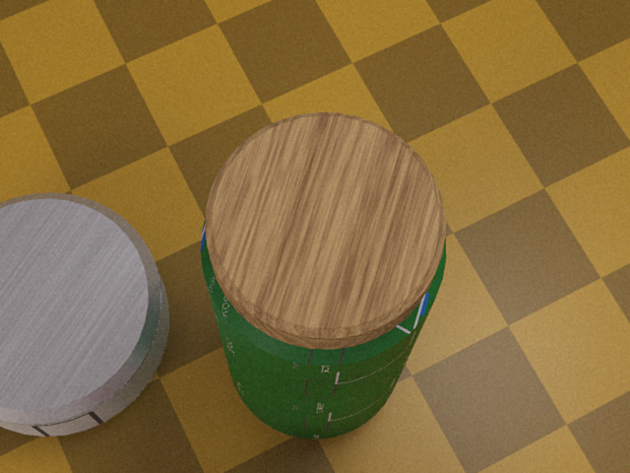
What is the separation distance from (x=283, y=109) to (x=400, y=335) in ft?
0.607

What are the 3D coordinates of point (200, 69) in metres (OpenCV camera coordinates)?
(-0.048, -0.070, 0.436)

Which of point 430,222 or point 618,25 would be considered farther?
point 618,25

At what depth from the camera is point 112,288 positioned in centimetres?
36.7

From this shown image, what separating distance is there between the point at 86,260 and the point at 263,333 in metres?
0.128

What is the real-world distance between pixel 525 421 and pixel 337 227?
6.62 inches

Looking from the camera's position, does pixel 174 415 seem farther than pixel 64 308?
Yes

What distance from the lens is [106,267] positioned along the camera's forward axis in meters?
0.369

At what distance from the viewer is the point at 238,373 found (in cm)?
33.1

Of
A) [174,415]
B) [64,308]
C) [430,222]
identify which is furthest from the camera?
[174,415]

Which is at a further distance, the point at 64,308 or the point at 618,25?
the point at 618,25

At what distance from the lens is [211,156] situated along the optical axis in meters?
0.423

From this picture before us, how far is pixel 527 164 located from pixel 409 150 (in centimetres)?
17.3

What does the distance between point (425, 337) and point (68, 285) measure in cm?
13.5

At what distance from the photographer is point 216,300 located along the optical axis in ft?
0.882

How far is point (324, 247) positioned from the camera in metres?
0.254

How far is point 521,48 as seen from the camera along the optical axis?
1.451ft

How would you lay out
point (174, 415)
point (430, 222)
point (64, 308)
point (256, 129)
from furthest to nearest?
point (256, 129) → point (174, 415) → point (64, 308) → point (430, 222)

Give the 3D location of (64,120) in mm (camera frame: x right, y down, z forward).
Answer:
(-103, -47, 427)

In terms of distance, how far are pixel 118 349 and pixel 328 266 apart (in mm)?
133

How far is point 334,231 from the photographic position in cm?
25.5

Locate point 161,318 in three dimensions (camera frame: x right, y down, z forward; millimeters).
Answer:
(-55, 30, 374)

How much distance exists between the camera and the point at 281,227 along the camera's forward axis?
255 millimetres
